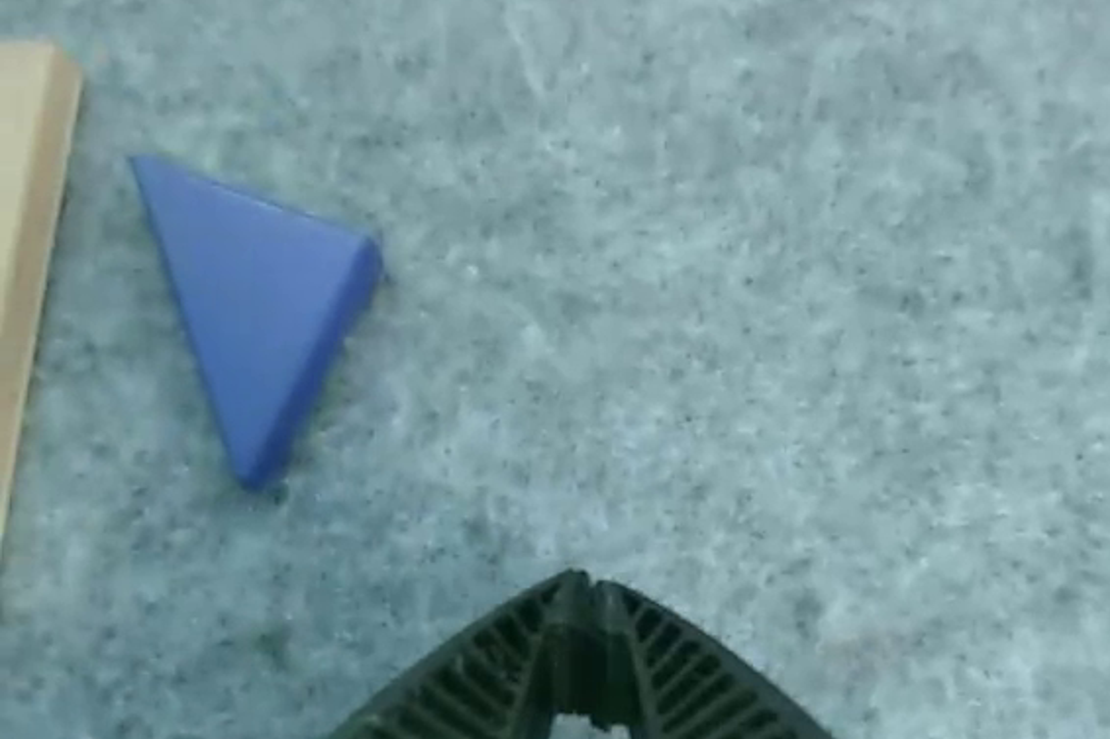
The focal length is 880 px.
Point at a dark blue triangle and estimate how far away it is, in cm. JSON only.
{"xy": [255, 332], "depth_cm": 14.7}
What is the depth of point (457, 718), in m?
0.10
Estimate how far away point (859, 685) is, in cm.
13.9
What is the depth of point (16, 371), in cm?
15.5
